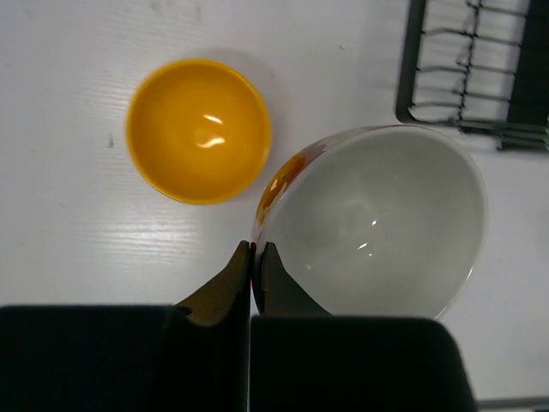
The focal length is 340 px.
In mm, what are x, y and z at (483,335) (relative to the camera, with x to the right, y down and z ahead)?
(269, 162, 425)

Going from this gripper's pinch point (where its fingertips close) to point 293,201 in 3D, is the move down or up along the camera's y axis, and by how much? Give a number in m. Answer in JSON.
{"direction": "up", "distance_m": 0.021}

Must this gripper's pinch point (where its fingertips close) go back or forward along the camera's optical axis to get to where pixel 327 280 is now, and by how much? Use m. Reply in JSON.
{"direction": "forward", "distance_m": 0.046}

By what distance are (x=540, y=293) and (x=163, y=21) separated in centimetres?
53.6

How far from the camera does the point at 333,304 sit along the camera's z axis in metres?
0.187

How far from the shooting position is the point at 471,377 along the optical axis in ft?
1.430

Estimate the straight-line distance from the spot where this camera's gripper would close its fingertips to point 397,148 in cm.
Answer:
8.0

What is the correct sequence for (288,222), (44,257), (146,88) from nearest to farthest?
1. (288,222)
2. (146,88)
3. (44,257)

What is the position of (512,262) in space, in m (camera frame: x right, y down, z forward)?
(0.295, 0.066, 0.409)

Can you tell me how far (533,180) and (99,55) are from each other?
48.1 centimetres

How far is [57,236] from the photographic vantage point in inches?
12.82

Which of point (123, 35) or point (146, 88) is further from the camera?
point (123, 35)

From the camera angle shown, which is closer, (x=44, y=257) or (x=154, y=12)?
(x=154, y=12)

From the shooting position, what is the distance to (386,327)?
0.032 m

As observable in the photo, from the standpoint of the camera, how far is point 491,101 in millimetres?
362

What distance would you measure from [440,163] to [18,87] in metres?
0.346

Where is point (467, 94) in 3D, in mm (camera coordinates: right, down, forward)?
(208, -121, 356)

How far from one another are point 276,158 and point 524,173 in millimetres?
293

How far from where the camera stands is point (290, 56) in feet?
1.058

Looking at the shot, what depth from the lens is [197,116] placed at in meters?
0.284

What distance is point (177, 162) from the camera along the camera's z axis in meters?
0.285

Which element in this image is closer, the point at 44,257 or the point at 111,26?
the point at 111,26

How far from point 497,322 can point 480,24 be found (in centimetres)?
35.2

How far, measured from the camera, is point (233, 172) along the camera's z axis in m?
0.288

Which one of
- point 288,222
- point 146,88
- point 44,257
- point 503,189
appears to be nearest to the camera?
point 288,222

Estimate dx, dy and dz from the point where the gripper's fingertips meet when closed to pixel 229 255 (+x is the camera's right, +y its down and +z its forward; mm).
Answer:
(-40, 32, 205)

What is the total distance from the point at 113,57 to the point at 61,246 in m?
0.188
